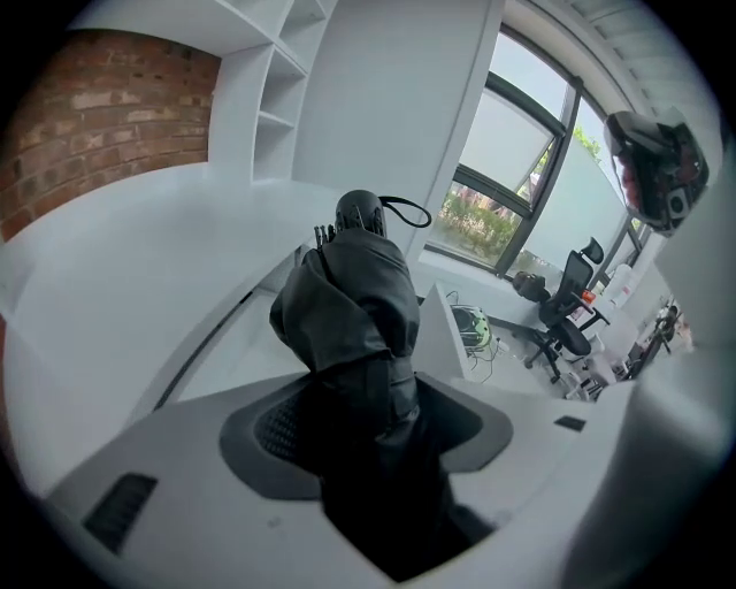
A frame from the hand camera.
> Estimate the camera's range to point column 506, row 203. Give it in meters.
1.116
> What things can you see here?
Umbrella, shelves, brick wall, windows, office chair
> what depth is point column 507, row 158 at
Give it in meters.
0.959
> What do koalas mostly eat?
Eucalyptus leaves
> Any idea how far point column 507, row 158 is from the umbrella at column 350, row 304? Give it in meters.
1.787
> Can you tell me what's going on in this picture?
A folded black umbrella is seen up close in a bright white room with a brick wall, shelves, windows and an office chair in the background.
> Can you tell me whether point column 303, row 216 or the umbrella at column 350, row 304 is closer to the camera?
umbrella at column 350, row 304
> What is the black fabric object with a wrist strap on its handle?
Umbrella
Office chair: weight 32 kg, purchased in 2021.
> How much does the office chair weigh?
The office chair weighs 32 kg.
